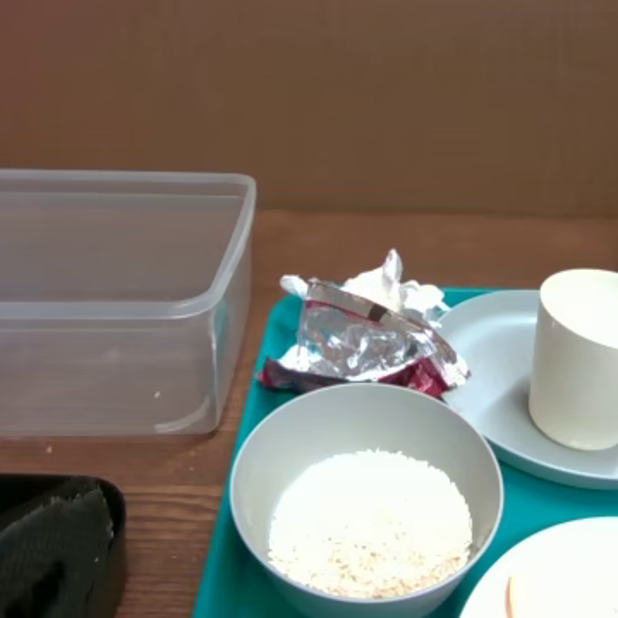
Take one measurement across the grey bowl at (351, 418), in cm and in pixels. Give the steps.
Real span ~ 11.9 cm
Edge pixels: (230, 501), (502, 501)
Apparent span = 502 - 230 = 272 px
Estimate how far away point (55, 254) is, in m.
0.432
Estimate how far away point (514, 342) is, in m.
0.412
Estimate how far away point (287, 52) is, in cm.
53.6
